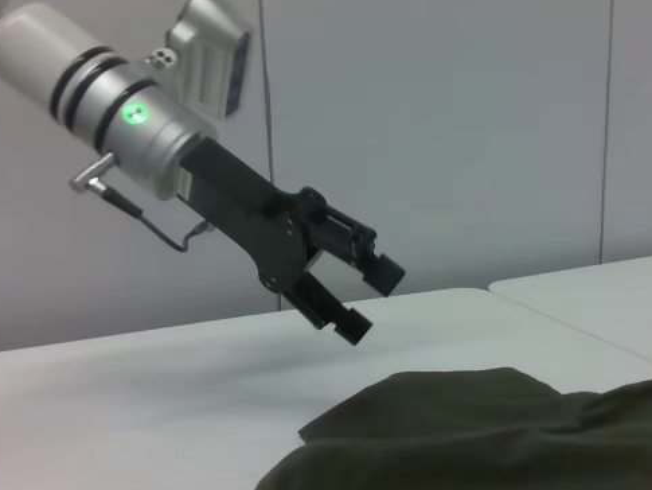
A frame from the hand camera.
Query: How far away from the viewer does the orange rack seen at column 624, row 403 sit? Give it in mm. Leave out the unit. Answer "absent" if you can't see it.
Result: absent
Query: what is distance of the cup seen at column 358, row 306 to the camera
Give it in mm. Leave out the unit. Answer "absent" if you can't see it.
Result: absent
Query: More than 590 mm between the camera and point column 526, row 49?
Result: yes
